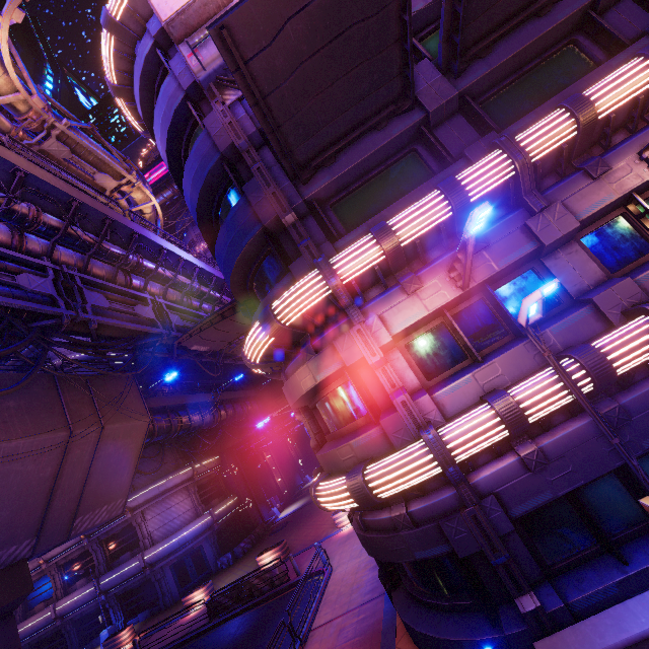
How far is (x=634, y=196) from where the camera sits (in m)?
7.54

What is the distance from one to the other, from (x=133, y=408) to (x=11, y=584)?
7.27m

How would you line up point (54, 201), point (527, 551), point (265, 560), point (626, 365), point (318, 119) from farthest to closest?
point (265, 560) → point (54, 201) → point (318, 119) → point (527, 551) → point (626, 365)

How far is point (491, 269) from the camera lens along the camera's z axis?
7.87 metres

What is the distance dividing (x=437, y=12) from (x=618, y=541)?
14.5 metres

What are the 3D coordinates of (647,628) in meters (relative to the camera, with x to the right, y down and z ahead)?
(5.21, 4.90, 5.23)

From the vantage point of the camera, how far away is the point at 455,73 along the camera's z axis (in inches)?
344

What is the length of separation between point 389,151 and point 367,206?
63.8 inches

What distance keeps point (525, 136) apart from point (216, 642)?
23.7 metres

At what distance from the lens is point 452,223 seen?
26.2ft

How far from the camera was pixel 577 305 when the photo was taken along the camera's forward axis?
298 inches

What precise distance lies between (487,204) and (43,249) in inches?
623

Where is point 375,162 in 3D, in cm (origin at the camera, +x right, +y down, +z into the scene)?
(149, -471, 945)

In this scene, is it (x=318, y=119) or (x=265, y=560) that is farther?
(x=265, y=560)

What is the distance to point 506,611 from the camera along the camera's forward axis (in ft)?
22.5

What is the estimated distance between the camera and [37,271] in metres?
12.3

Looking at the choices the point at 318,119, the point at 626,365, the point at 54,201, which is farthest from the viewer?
the point at 54,201

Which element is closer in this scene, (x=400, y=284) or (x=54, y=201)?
(x=400, y=284)

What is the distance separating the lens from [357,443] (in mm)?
8195

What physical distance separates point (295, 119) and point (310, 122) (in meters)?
0.47

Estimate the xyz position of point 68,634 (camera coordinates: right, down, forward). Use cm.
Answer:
(-2212, 2676, 2803)

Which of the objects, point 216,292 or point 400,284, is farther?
point 216,292

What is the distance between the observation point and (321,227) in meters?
9.70
